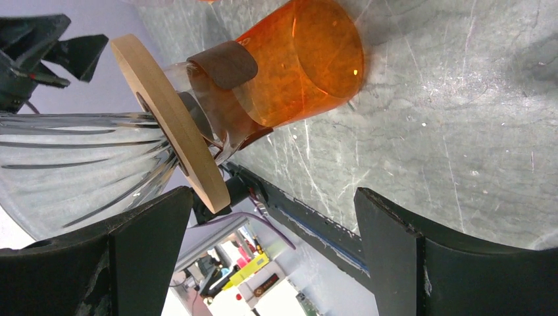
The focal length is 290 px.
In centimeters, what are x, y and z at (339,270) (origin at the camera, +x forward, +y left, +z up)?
(48.8, -9.6, -19.5)

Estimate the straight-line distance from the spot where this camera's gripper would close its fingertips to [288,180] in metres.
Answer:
0.32

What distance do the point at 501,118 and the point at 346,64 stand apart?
3.79 inches

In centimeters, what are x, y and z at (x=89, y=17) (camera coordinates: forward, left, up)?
(71.0, 48.9, 35.0)

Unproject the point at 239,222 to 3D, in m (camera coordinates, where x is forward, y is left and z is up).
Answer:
(1.028, 0.162, -0.235)

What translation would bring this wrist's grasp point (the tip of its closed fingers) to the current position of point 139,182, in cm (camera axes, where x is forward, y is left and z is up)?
(1.0, 7.6, 0.4)

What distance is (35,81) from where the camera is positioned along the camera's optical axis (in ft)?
1.24

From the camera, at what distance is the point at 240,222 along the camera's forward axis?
1.03 metres

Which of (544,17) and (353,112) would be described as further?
(353,112)

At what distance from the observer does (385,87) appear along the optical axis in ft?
0.66

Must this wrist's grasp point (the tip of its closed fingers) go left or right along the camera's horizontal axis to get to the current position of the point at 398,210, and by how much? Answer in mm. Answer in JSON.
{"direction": "right", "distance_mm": 48}

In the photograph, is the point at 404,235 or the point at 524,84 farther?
the point at 524,84

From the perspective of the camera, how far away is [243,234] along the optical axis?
1.43 meters

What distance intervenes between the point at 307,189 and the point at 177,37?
1.304 feet

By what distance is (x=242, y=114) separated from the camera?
17.3 centimetres

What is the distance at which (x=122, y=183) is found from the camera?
15.2 cm

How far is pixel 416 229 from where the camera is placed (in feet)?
0.28

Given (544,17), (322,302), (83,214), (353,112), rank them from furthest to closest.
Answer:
1. (322,302)
2. (353,112)
3. (83,214)
4. (544,17)

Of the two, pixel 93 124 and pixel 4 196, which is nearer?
pixel 4 196

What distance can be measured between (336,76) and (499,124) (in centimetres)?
9.8

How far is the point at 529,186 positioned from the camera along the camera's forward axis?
0.510 ft

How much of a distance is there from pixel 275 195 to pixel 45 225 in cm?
46.1

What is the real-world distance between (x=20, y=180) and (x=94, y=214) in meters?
0.03

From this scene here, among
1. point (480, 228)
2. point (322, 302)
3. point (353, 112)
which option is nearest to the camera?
point (480, 228)

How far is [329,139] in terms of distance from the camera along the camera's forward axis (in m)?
0.30

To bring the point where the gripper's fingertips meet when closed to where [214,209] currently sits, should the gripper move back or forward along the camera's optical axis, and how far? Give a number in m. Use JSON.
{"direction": "forward", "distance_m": 0.019}

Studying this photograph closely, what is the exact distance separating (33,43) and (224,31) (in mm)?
228
